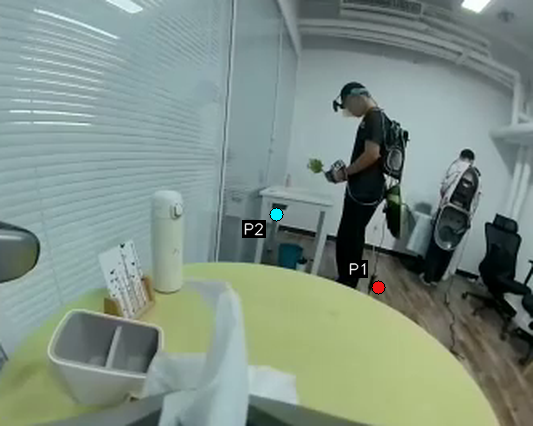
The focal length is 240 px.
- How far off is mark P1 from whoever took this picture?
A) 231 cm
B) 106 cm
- A
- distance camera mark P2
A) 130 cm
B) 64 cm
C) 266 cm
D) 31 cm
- C
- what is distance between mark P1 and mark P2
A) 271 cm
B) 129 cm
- B
